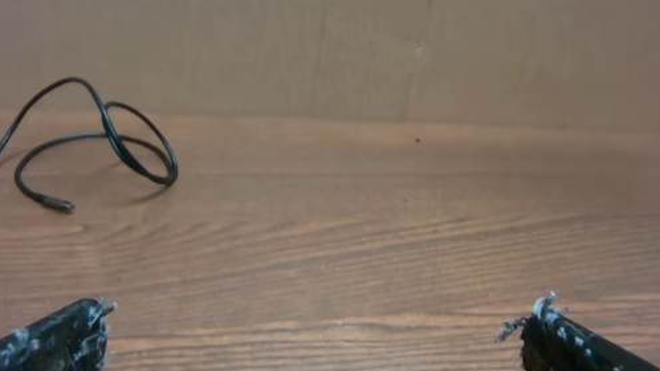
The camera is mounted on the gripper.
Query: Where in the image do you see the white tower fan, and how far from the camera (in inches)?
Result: no white tower fan in this image
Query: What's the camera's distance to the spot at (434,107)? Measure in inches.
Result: 26.9 inches
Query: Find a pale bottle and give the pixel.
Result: not in frame
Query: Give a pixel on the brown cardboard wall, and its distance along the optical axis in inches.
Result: (333,15), 22.7 inches
